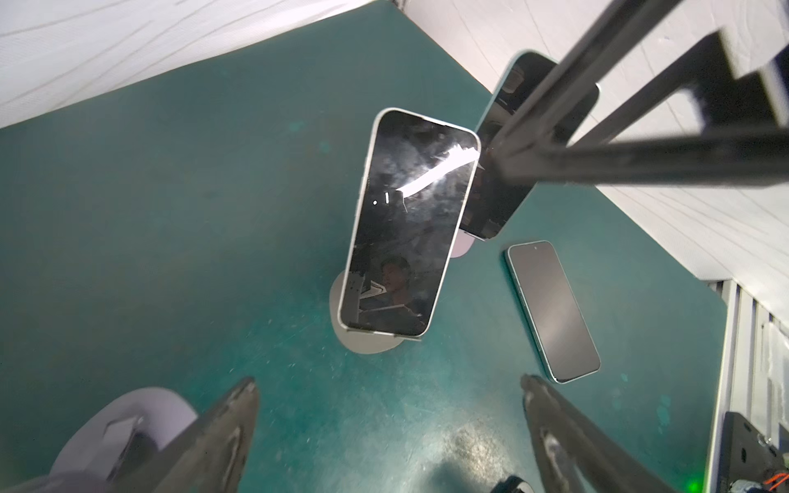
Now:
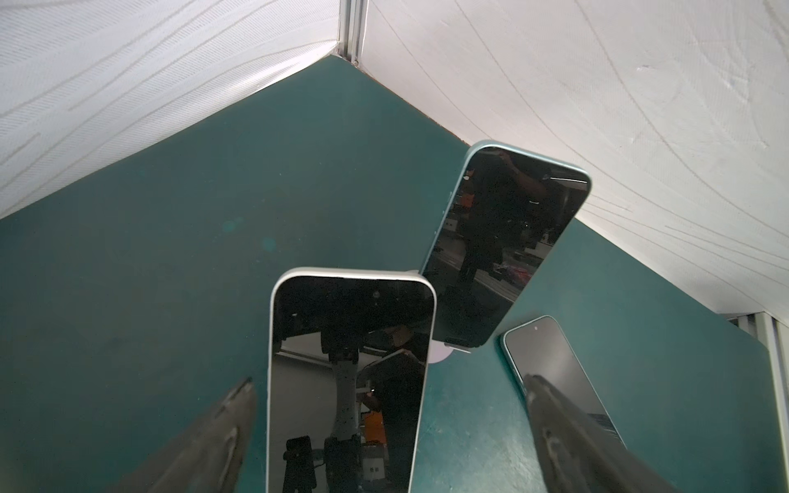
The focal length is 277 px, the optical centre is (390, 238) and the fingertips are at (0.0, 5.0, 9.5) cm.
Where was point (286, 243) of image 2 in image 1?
[339, 148]
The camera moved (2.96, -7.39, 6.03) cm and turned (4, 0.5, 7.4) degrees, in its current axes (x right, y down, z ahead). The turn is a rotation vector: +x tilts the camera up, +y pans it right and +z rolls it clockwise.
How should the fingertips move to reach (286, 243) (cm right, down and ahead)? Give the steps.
Same point in image 1: (339, 148)
Lens distortion: small, but non-square pixels can throw off triangulation
Depth by eye ≈ 28.2 cm
Right of the camera = (x − centre x) × depth ÷ focal length = (286 − 390) × 28.2 ÷ 277 = -10.6 cm
Down from the camera = (y − centre y) × depth ÷ focal length = (243 − 238) × 28.2 ÷ 277 = 0.5 cm
Offset = (right, down, depth) − fingertips = (-10.6, 0.5, 28.2) − (0.0, 5.0, 9.5) = (-10.6, -4.5, 18.7) cm
Between the fingers? no
